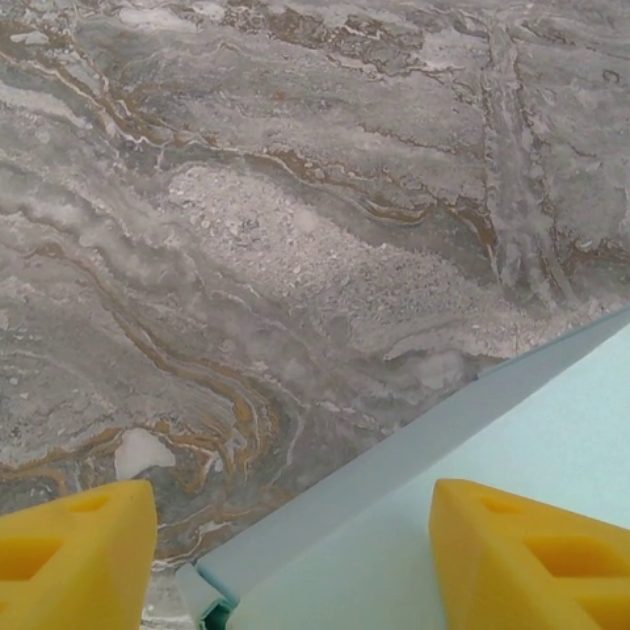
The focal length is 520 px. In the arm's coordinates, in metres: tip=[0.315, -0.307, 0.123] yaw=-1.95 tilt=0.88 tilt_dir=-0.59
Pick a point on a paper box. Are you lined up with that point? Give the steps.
Paper box: at (515, 448)
Where the gripper would land if it went straight down: (220, 522)
Offset right in the image ~ 0.052 m
Offset up in the image ~ 0.013 m
Image right, in the arm's axes = (cos(yaw), sin(yaw)) = (cos(-1.95), sin(-1.95)) = (-0.370, -0.929)
Image up, in the arm's axes = (-sin(yaw), cos(yaw)) = (0.929, -0.370)
Move = offset right * image right + offset up * image up = 0.052 * (-0.370, -0.929) + 0.013 * (0.929, -0.370) = (-0.007, -0.053) m
Target = tip + move = (0.315, -0.307) + (-0.007, -0.053) = (0.308, -0.360) m
Length of the move = sqrt((-0.007)**2 + (-0.053)**2) = 0.053 m
Lined up (within 0.02 m)? 0.053 >= 0.02, so no
